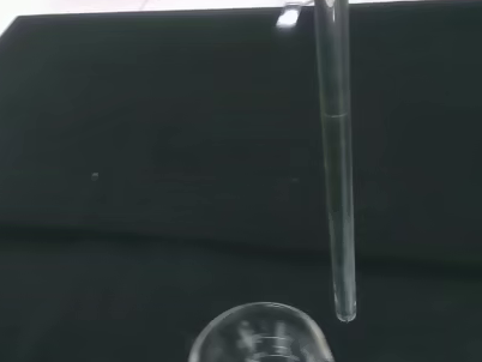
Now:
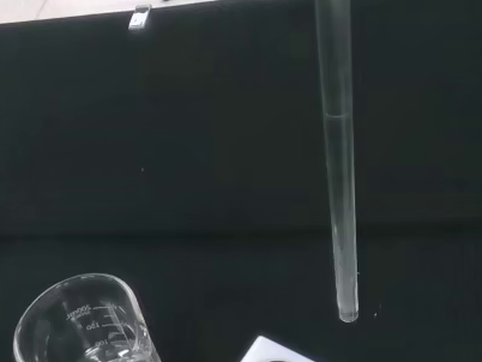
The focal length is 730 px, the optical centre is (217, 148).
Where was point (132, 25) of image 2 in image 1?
[280, 24]
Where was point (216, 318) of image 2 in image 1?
[381, 356]
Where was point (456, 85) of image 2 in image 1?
out of view
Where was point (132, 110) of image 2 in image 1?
[282, 115]
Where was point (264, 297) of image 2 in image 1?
[435, 340]
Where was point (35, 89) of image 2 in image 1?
[179, 83]
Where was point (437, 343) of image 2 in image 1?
out of view
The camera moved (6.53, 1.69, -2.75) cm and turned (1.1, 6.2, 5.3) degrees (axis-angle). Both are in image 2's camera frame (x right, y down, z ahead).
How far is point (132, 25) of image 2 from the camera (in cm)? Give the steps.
Same point in image 1: (280, 24)
Lens distortion: small
Without the rotation = (280, 24) rotated by (-1.1, -6.2, -5.3) degrees = (190, 37)
Disparity in x = 190 - 132 = 58 px
Pixels from centre = 190 - 217 = -27 px
Depth = (focal length · move right - pixels from centre · move ahead) / disparity = (730 · 6.53 - (-27) · (-2.75)) / 58 = (4766.9 - 74.25) / 58 = 4692.65 / 58 = 80.9 cm
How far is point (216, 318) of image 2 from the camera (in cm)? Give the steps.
Same point in image 1: (381, 356)
Lens distortion: small
Without the rotation = (381, 356) rotated by (-1.1, -6.2, -5.3) degrees = (319, 355)
Disparity in x = 319 - 216 = 103 px
Pixels from centre = 319 - 217 = 102 px
Depth = (focal length · move right - pixels from centre · move ahead) / disparity = (730 · 6.53 - 102 · (-2.75)) / 103 = (4766.9 - (-280.5)) / 103 = 5047.4 / 103 = 49.0 cm
